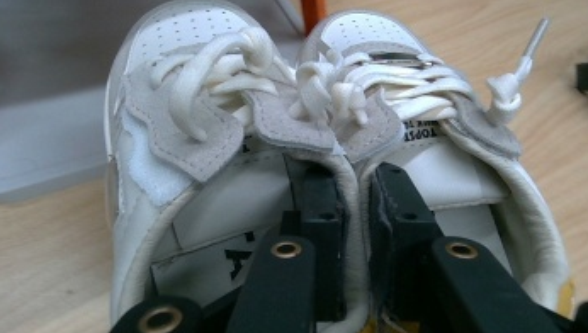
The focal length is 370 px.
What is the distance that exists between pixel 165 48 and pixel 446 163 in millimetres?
108

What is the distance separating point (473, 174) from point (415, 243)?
6.1 cm

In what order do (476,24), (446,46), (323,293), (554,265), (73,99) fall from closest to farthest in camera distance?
1. (323,293)
2. (554,265)
3. (73,99)
4. (446,46)
5. (476,24)

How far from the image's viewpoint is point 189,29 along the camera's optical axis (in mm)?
144

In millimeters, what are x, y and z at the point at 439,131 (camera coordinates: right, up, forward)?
(52, 12, 129)

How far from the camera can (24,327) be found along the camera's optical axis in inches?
7.46

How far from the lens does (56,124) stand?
244 millimetres

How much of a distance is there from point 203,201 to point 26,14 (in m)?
0.290

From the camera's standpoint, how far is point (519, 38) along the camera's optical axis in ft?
1.142

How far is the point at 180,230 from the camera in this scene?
9.8cm

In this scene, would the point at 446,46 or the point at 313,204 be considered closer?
the point at 313,204

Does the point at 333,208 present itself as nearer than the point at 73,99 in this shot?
Yes

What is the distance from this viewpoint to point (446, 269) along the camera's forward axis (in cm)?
6.4

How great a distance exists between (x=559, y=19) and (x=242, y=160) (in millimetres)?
426

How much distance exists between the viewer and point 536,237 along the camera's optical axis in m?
0.109

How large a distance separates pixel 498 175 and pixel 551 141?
21.0cm

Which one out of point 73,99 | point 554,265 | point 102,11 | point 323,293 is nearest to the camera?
point 323,293

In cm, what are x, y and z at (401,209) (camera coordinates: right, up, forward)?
(2.4, -0.9, 7.9)

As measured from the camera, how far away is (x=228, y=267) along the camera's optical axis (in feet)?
0.325

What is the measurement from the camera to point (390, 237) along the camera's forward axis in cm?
7.8

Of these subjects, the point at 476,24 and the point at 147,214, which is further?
the point at 476,24

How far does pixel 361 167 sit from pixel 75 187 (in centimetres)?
19.7

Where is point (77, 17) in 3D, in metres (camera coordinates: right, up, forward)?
(-0.168, 0.116, 0.297)
